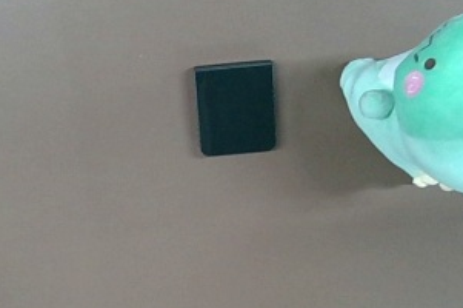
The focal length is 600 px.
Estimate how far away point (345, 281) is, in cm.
60.1
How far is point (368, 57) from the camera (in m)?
0.545
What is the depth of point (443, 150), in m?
0.398
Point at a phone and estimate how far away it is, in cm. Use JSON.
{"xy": [234, 108], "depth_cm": 55.1}
